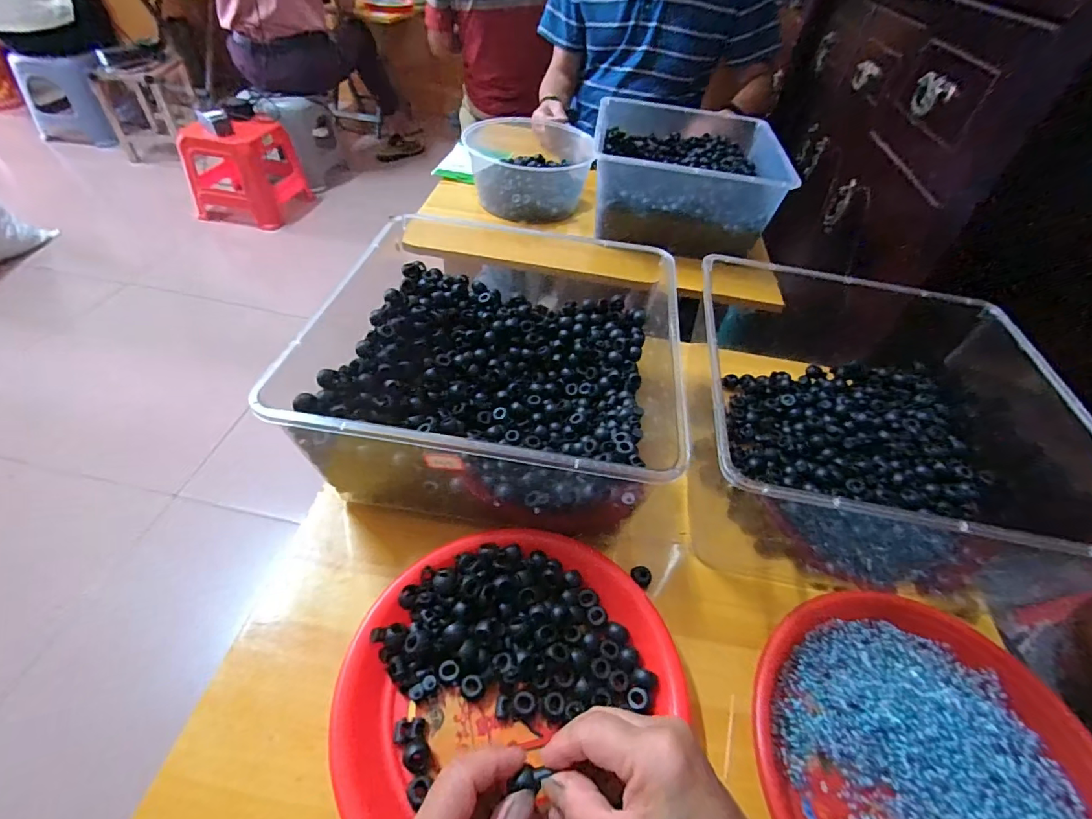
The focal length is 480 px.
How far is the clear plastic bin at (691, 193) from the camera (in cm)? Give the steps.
Opposite edges: (596, 179), (800, 179)
Real size: about 34.8 cm
Apparent size = 800 - 596 = 204 px
Distance from the camera = focal length * real size / apparent size = 480 * 34.8 / 204 = 81.9 cm
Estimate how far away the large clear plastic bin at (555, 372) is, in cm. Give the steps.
Opposite edges: (248, 394), (683, 394)
Real size: about 40.5 cm
Apparent size = 683 - 248 = 435 px
Distance from the camera = focal length * real size / apparent size = 480 * 40.5 / 435 = 44.7 cm
